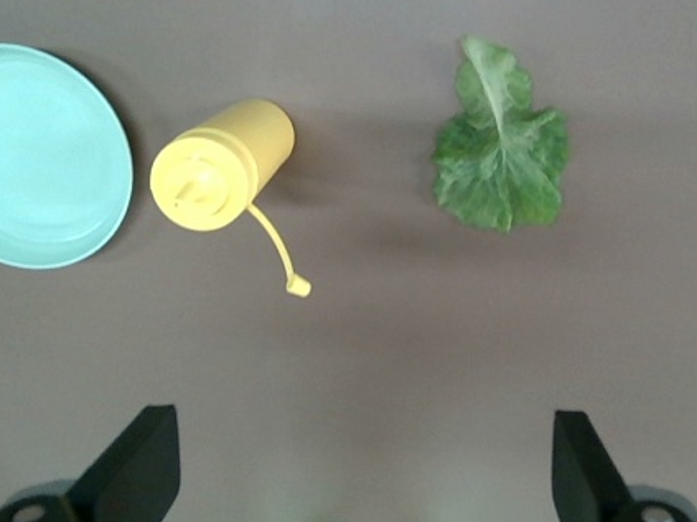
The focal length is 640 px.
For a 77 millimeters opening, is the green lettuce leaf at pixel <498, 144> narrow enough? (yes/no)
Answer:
no
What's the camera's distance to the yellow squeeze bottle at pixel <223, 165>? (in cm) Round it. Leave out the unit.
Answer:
39
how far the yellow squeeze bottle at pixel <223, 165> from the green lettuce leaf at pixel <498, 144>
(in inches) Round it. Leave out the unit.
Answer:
9
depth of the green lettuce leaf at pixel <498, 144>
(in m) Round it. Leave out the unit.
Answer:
0.53
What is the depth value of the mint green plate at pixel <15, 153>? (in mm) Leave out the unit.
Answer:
563
